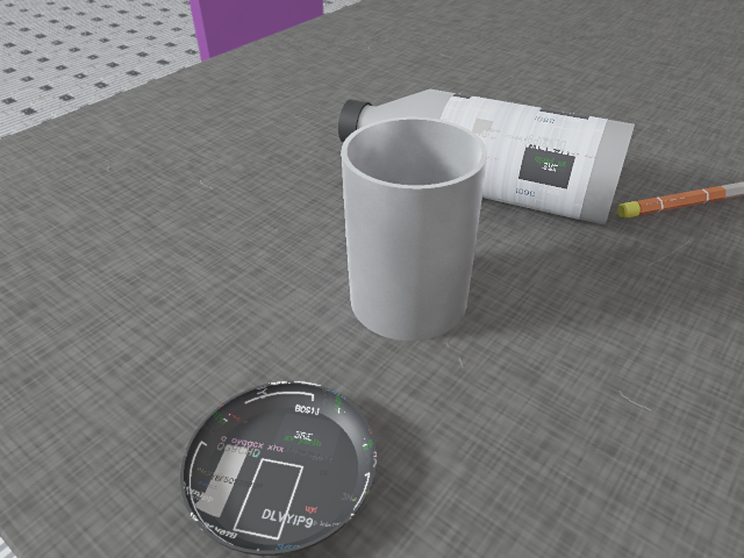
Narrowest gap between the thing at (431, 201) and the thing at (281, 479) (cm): 4.9
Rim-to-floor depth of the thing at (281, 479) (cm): 0.9
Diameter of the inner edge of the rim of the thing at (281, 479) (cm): 7.4
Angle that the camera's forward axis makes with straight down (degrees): 49
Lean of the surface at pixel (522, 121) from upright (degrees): 70
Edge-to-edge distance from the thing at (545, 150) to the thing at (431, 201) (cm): 5.8
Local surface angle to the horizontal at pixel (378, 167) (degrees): 90
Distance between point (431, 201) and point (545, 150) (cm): 12.9
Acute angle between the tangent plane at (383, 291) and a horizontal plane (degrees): 89
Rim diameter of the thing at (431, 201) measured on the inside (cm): 5.9
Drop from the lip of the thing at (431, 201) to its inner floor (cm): 8.7
